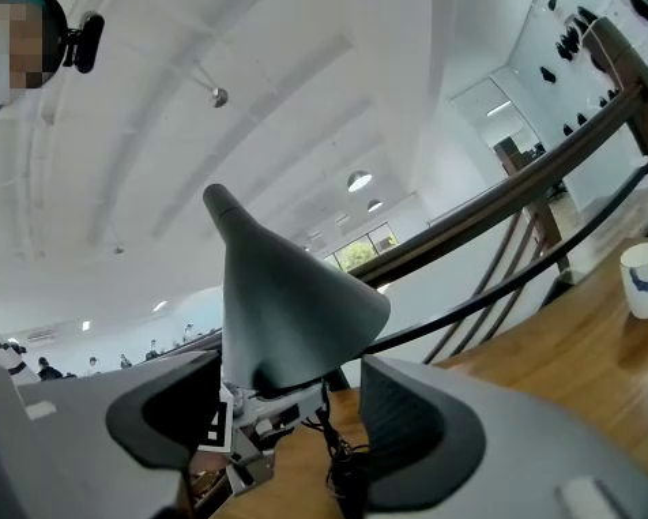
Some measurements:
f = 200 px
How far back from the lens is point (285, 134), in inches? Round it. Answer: About 147 inches from the camera.
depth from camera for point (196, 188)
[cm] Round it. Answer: Roughly 369 centimetres from the viewpoint.
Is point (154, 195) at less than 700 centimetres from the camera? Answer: Yes
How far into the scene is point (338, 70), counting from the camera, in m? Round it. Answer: Somewhere near 2.86 metres.
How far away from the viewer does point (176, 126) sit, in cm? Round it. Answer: Estimated at 225 centimetres.
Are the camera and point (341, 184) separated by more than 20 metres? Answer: No
